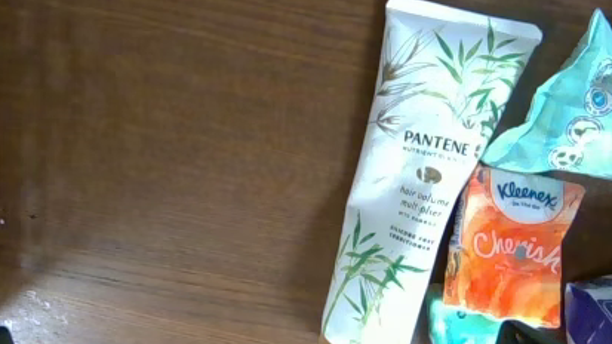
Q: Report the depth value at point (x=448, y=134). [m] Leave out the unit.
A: 0.240
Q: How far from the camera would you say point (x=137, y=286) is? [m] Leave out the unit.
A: 0.303
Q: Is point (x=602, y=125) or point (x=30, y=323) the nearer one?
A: point (x=602, y=125)
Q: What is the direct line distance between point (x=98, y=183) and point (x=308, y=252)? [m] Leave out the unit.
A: 0.137
